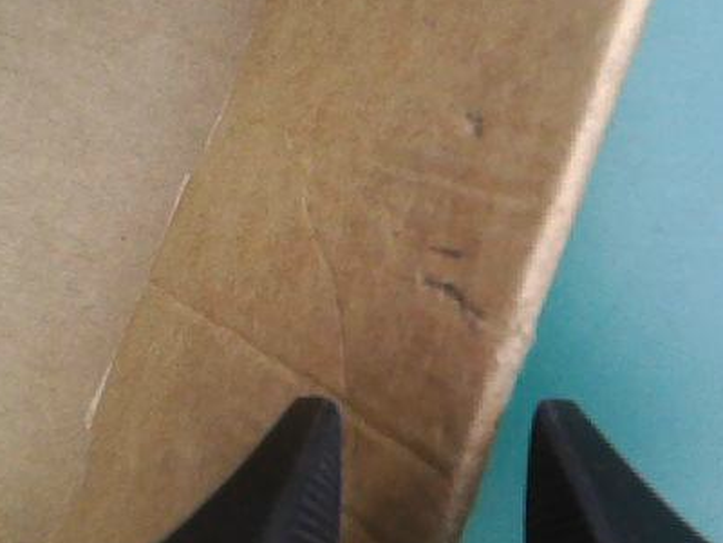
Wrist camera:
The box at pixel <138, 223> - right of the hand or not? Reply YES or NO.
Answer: NO
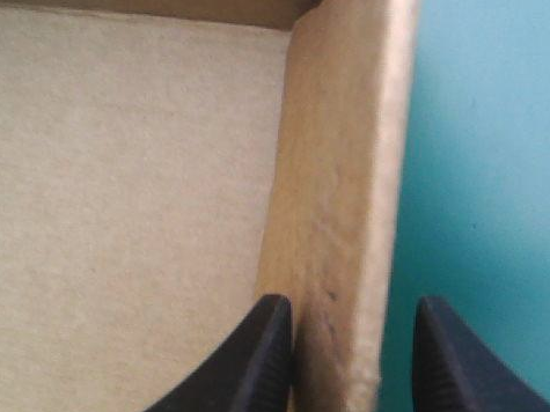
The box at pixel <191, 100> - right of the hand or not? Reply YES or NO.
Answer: NO
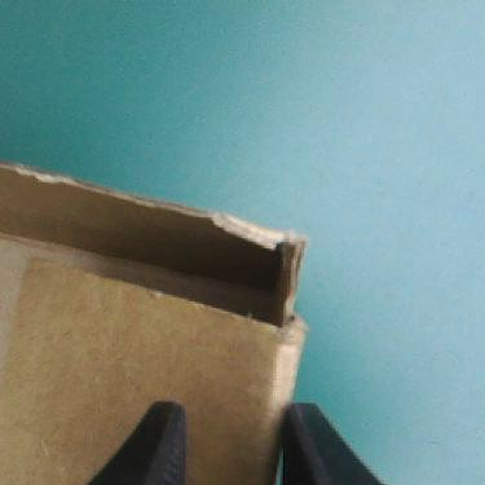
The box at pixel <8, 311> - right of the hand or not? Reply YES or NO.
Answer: NO
